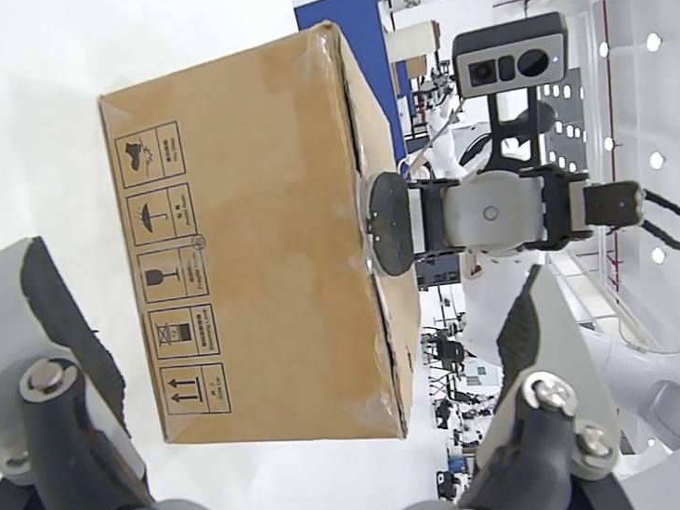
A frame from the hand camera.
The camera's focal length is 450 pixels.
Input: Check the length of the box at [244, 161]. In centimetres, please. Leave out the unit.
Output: 23.3
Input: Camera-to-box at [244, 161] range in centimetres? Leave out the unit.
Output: 26.2
